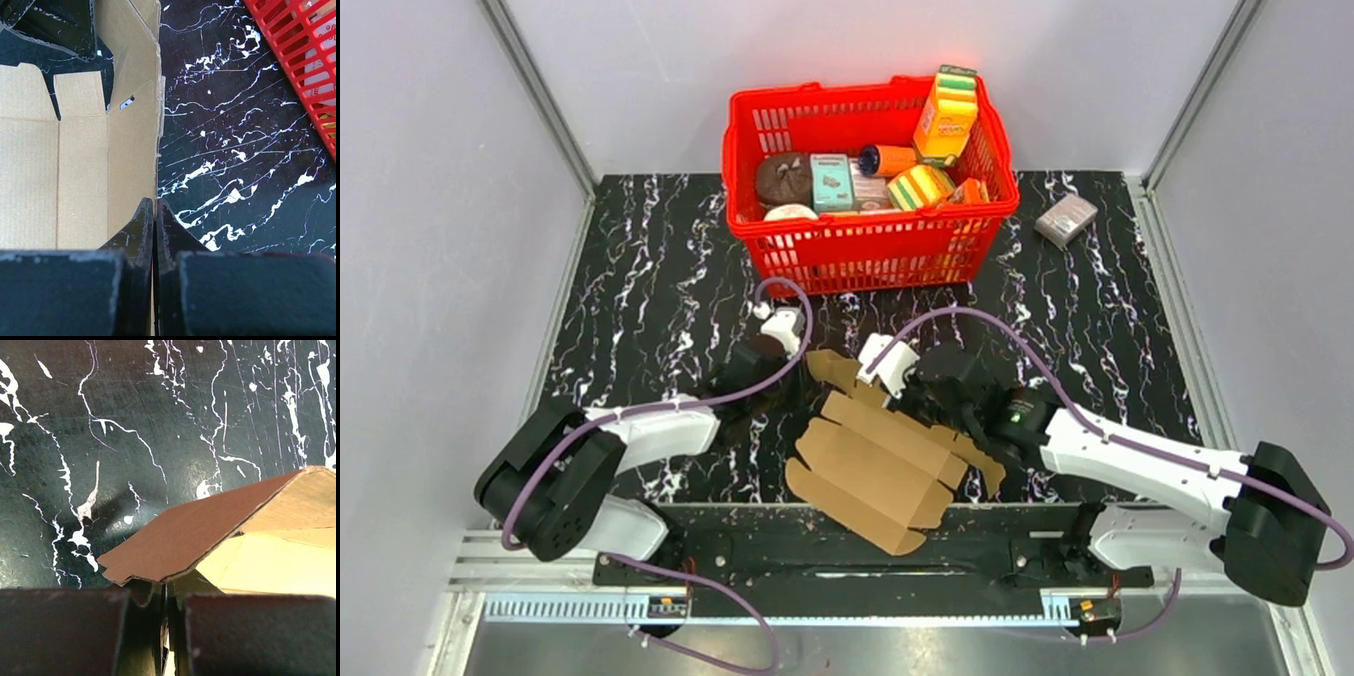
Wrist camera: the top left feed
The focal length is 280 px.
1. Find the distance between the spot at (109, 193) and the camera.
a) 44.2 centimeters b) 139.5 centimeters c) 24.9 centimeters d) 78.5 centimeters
c)
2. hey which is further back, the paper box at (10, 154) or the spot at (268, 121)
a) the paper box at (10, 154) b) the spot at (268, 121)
b)
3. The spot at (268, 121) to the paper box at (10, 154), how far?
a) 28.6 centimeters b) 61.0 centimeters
a)
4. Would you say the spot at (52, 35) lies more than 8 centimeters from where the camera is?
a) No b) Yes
b)
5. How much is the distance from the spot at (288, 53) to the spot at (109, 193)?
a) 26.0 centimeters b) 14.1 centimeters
a)
